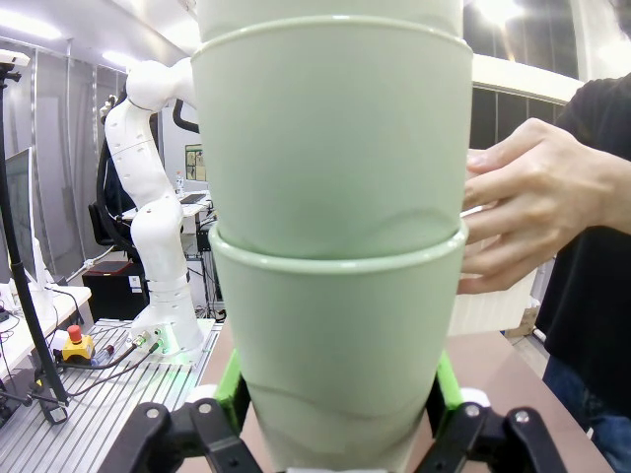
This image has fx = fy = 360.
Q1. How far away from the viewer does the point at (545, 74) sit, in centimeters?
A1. I'd say 503.9 centimeters.

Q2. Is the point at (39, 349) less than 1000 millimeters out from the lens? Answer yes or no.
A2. Yes.

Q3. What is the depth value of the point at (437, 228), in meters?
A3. About 0.070 meters.

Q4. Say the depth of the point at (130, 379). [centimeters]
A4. 74.0 centimeters, roughly.

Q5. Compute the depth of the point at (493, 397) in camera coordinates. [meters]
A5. Depth: 0.496 meters.

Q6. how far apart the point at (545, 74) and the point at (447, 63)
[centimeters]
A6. Close to 731.7 centimeters.

